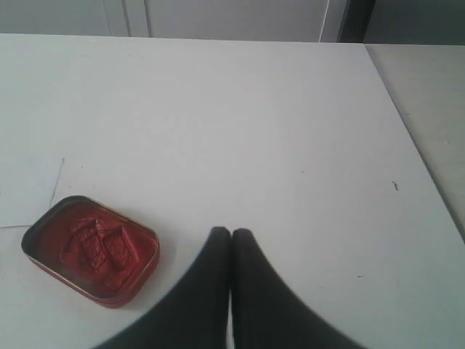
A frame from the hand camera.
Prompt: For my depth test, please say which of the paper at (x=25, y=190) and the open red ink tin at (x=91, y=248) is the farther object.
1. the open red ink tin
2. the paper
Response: 2

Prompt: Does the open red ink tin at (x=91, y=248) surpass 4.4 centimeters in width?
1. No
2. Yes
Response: 2

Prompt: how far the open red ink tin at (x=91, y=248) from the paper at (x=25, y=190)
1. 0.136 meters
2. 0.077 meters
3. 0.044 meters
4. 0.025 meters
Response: 1

